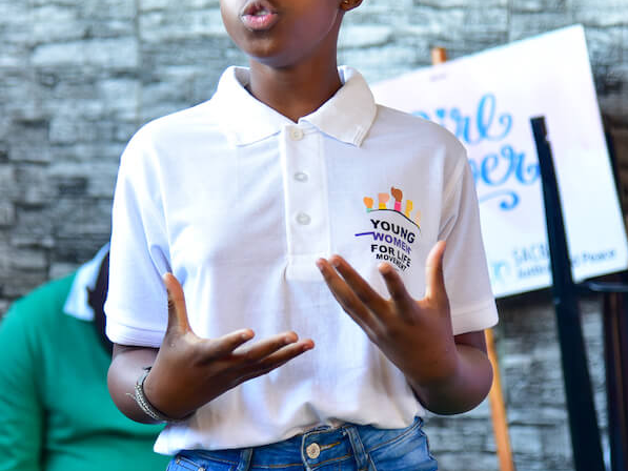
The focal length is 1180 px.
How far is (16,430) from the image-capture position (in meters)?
2.33

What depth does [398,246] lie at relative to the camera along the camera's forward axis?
112 cm

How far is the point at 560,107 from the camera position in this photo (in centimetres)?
251

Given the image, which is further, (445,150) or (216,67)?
(216,67)

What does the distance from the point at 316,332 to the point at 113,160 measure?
1745mm

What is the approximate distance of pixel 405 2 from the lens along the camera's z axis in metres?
2.66

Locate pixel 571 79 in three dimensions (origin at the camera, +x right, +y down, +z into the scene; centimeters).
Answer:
(54, -33, 251)

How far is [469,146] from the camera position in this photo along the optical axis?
2579 millimetres

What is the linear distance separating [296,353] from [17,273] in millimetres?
1909

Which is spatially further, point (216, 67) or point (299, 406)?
point (216, 67)

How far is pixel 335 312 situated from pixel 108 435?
137cm

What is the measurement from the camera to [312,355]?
1101 millimetres

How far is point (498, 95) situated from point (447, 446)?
0.79m

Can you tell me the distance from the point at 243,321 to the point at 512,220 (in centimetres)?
155

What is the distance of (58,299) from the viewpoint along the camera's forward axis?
2383mm

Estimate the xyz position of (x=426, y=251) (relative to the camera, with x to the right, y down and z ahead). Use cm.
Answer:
(11, 2, 115)

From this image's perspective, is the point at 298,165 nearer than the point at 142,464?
Yes

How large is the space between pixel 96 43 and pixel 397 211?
175cm

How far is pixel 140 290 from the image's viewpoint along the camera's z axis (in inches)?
45.2

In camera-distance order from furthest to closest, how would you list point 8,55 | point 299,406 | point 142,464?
1. point 8,55
2. point 142,464
3. point 299,406

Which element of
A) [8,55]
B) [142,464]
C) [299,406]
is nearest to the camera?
[299,406]

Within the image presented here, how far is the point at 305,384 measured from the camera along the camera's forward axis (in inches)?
43.2

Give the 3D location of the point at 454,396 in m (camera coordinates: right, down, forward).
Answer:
(0.13, 0.15, 1.11)
